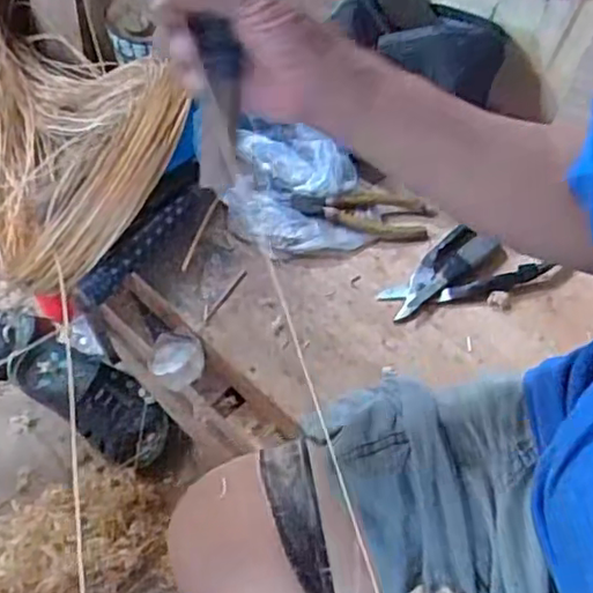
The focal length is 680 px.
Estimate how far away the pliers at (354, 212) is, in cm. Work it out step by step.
Opposite edges: (291, 197), (428, 233)
Physical span across the line of sight ≈ 15.5 cm
Span in pixels = sqrt((428 - 291)^2 + (233 - 197)^2) = 142 px
Distance from the camera = focal length * physical span / span in pixels = 680 * 15.5 / 142 = 74.2 cm
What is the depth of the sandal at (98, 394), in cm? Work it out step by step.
Opposite edges: (31, 347), (162, 455)
Physical span across the line of sight ≈ 22.4 cm
Span in pixels = sqrt((162 - 31)^2 + (455 - 347)^2) = 170 px
Distance from the camera = focal length * physical span / span in pixels = 680 * 22.4 / 170 = 89.6 cm
